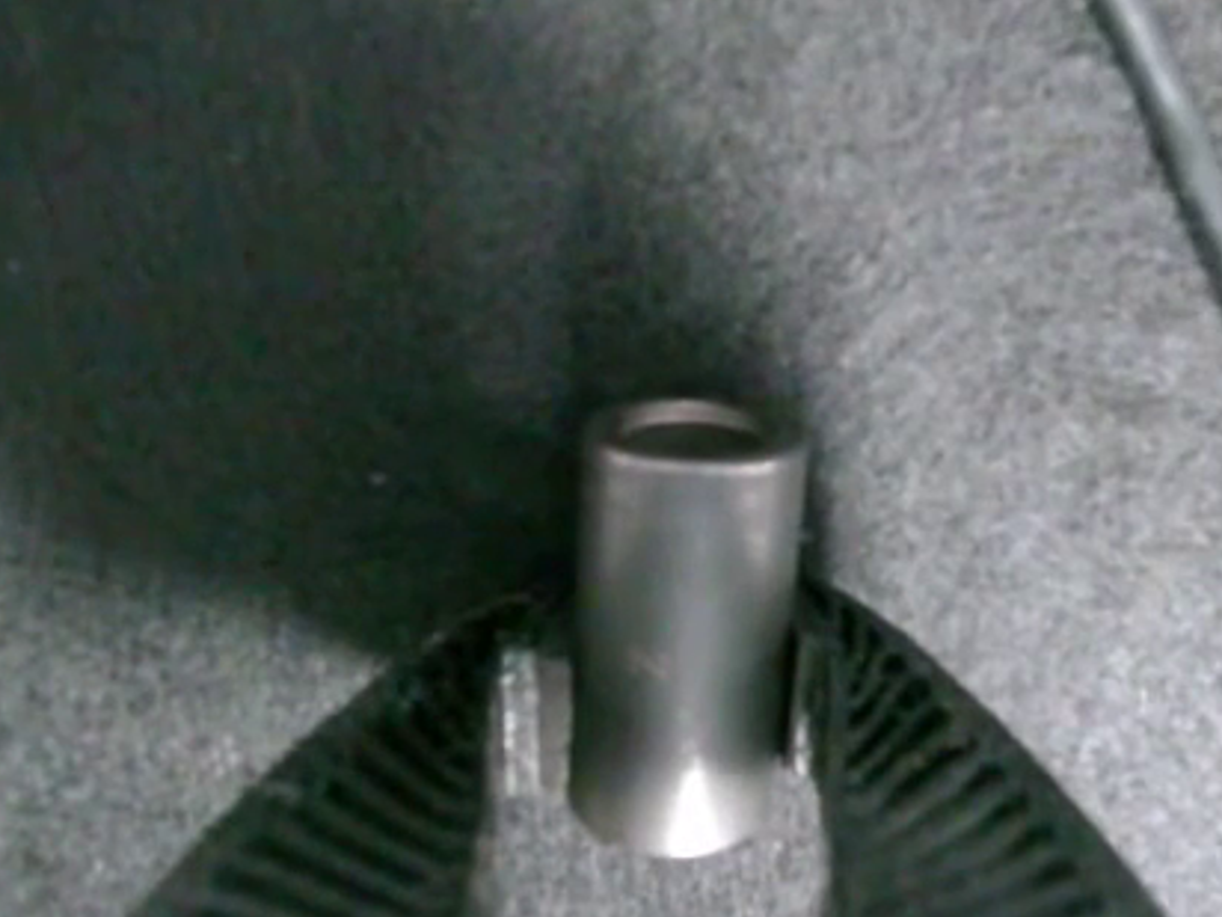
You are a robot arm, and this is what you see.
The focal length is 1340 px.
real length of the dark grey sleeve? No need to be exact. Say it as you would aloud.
thirty-eight millimetres
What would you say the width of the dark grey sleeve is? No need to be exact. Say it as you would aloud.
eighteen millimetres
